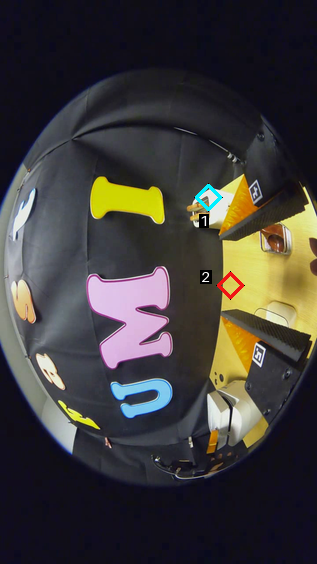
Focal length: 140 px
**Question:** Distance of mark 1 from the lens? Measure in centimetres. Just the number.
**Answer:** 39.8

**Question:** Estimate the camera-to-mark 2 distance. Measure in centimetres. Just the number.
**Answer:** 58.9

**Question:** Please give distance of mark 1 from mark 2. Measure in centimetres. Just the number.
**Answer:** 40.2

